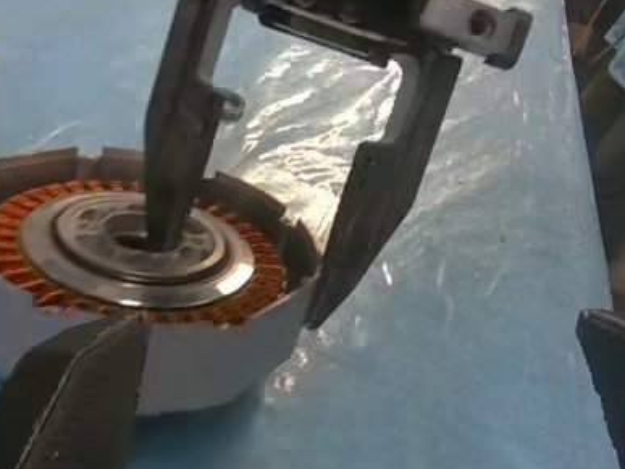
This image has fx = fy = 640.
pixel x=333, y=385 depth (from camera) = 8 in
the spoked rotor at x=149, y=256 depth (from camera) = 6 in
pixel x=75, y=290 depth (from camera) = 6 in
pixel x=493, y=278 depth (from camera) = 11 in
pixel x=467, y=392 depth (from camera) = 8 in
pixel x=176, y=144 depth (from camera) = 6 in
